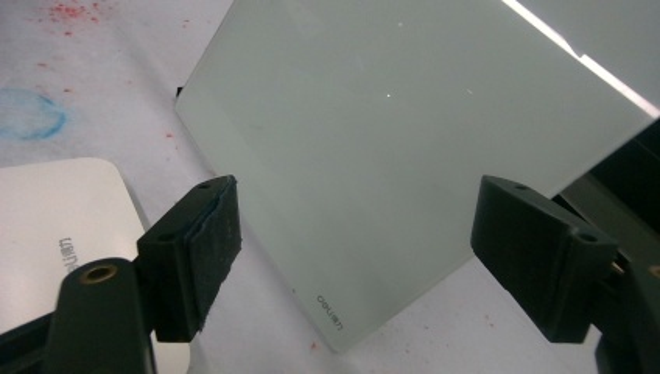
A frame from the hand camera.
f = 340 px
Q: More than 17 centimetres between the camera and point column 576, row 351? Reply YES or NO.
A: YES
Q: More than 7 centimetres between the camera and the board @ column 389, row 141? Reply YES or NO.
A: YES
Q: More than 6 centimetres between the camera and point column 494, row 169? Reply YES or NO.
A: YES
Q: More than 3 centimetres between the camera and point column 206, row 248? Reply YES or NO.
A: YES
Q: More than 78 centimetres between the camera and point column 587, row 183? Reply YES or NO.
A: YES
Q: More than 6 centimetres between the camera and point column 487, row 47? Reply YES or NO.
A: YES
